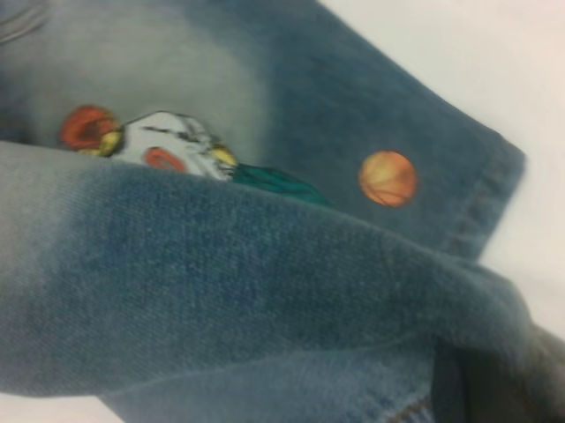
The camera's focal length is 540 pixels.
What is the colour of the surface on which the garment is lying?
White
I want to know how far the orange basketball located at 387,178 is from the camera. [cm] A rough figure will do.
29
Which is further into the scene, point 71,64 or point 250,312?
point 71,64
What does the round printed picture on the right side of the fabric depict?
A basketball
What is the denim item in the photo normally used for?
Being worn as clothing
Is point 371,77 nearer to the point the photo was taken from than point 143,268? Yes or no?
No
